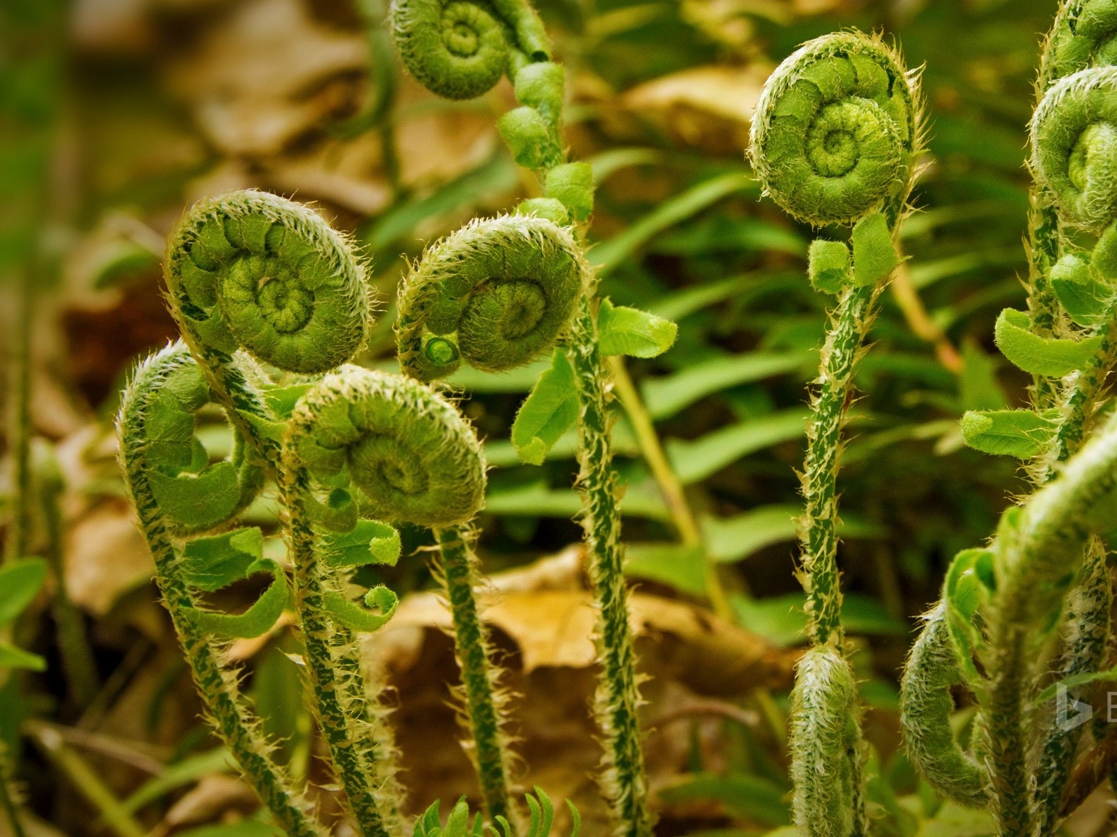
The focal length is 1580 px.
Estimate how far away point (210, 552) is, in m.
0.246
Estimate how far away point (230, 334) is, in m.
0.219
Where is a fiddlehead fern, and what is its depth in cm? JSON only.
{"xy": [566, 188], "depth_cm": 24.8}
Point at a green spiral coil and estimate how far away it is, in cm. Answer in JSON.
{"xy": [267, 283], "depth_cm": 21.6}
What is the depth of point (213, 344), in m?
0.221
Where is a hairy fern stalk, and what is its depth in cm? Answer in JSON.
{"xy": [859, 183], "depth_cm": 22.7}
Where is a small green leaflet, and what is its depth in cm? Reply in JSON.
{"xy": [966, 607], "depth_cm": 21.7}
